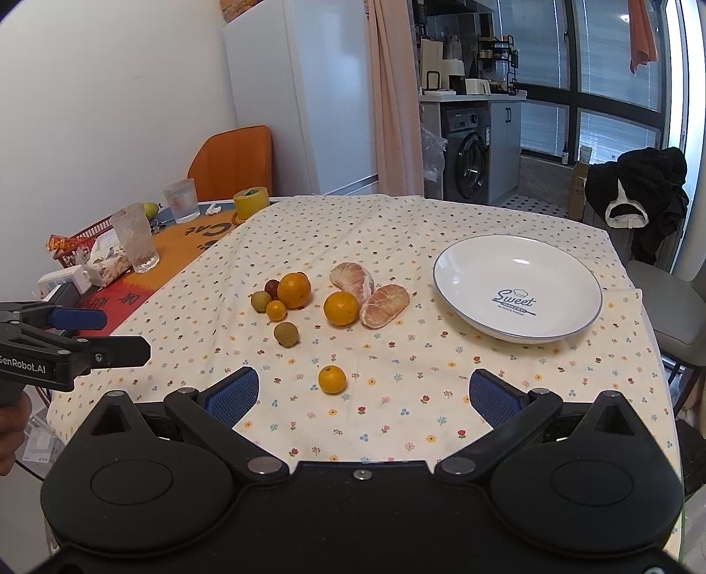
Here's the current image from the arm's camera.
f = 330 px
**Question:** How far away does the floral tablecloth near x=397, y=230 sit from the point where this was shot?
A: 1113 mm
B: 137 mm
C: 275 mm
D: 554 mm
**Answer:** D

**Question:** So how far away from us is the orange chair near x=232, y=160 in this picture?
A: 708 mm
B: 3732 mm
C: 1232 mm
D: 2144 mm
**Answer:** C

**Question:** Camera distance of the empty white plate near x=573, y=282?
A: 353 mm
B: 245 mm
C: 508 mm
D: 731 mm
**Answer:** A

**Question:** For this image, is the camera closer to the lone small orange near x=332, y=379 or not, when compared with the point at x=307, y=115?
A: Yes
B: No
**Answer:** A

